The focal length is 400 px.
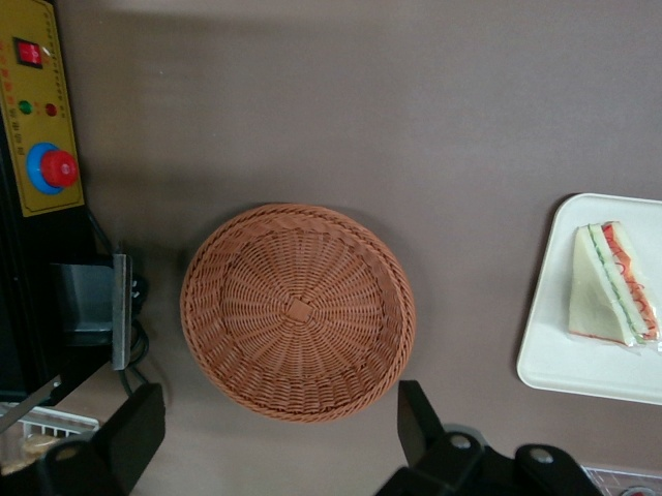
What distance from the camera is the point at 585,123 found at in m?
0.46

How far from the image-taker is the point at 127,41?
476 mm

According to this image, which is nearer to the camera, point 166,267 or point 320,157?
point 320,157

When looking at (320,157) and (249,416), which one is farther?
(249,416)

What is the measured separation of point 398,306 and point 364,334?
79 millimetres

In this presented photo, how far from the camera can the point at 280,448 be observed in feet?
2.03

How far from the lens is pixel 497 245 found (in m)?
0.50

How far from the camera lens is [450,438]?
0.349 ft

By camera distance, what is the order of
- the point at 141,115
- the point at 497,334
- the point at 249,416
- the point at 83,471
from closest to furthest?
1. the point at 83,471
2. the point at 141,115
3. the point at 497,334
4. the point at 249,416

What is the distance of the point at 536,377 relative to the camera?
21.48 inches

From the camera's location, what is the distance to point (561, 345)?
531 mm

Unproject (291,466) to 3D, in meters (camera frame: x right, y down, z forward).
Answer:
(-0.067, 0.335, 0.627)

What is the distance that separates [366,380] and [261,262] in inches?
8.15

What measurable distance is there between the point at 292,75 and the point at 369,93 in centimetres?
9.4

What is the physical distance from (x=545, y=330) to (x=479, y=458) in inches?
19.46

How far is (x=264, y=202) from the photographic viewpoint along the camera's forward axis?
51.4 centimetres

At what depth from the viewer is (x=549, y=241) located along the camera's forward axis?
0.49 m

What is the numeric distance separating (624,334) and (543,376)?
15.3cm

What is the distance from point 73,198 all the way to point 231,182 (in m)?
0.20

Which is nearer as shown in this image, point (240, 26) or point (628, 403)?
point (240, 26)

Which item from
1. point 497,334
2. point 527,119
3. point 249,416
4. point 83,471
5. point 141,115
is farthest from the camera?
point 249,416

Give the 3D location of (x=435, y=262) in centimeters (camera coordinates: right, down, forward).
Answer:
(13.1, 1.2, 51.6)

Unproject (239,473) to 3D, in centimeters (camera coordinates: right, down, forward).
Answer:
(-15.1, 35.4, 64.0)
